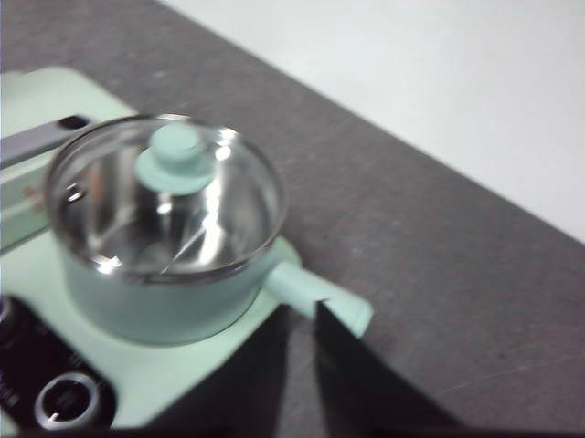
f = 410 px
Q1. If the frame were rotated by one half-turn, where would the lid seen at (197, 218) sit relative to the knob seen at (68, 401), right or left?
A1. Left.

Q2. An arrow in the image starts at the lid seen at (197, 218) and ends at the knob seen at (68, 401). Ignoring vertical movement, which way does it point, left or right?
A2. Left.

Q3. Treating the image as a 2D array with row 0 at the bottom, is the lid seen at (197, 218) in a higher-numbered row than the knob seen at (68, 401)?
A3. Yes.

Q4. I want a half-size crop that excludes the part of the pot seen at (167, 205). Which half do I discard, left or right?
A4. Left.

